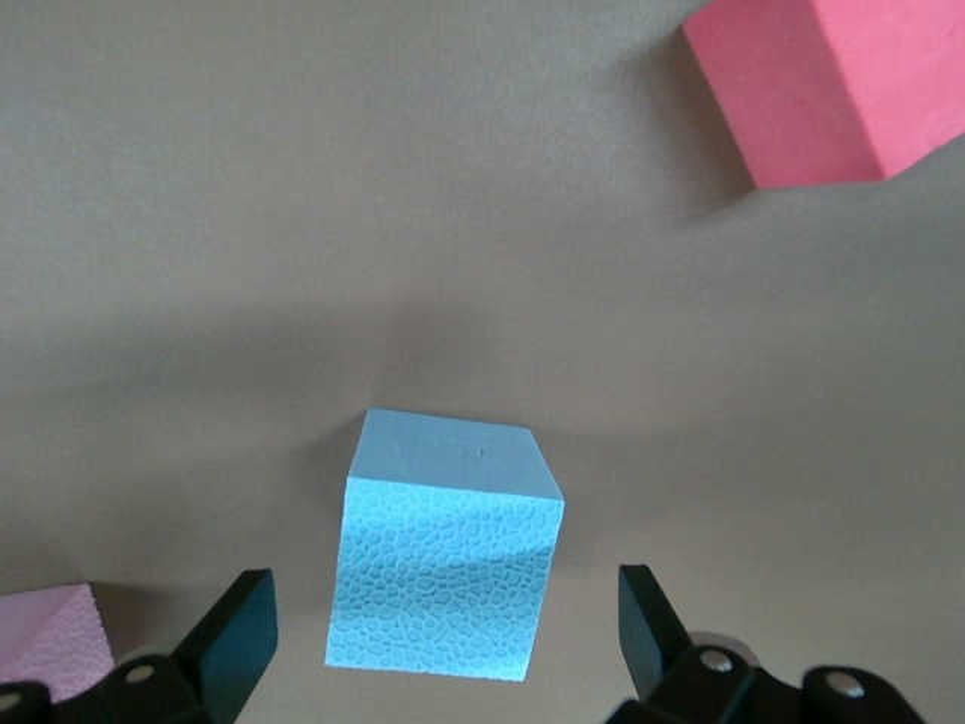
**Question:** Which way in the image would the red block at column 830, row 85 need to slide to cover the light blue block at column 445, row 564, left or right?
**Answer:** left

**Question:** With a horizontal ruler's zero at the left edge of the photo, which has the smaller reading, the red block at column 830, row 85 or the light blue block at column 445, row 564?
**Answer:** the light blue block

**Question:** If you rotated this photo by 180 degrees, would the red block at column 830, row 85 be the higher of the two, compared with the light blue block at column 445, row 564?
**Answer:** no

